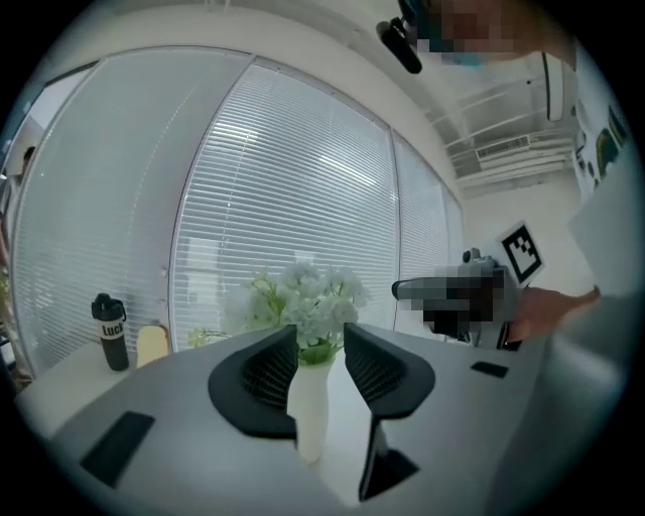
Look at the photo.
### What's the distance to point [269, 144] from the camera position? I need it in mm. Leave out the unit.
520

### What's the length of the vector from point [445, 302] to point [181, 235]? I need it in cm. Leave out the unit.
63.8

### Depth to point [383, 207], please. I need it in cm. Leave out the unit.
82.2

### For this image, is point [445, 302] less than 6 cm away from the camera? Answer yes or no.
no

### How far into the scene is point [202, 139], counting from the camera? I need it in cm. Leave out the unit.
38.5

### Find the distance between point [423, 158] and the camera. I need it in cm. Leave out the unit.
121.2

